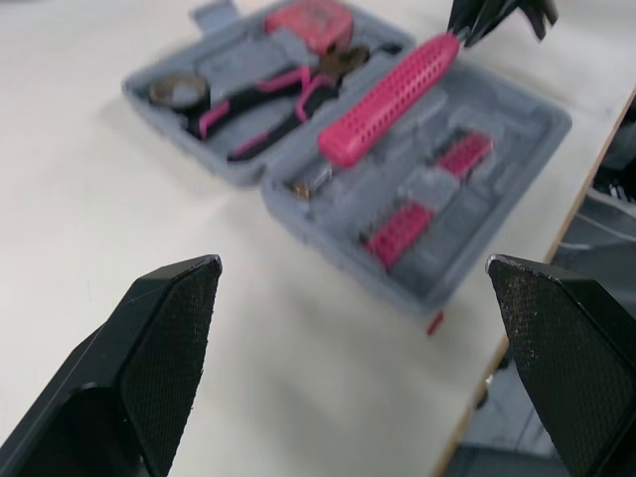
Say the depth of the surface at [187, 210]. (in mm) around 236mm
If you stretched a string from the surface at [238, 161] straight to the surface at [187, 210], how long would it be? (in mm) around 43mm
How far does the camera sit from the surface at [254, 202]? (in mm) around 243mm
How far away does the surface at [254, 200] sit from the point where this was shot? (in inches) around 9.6in
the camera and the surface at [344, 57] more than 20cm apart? yep
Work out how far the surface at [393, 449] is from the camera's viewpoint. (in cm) around 17.6cm
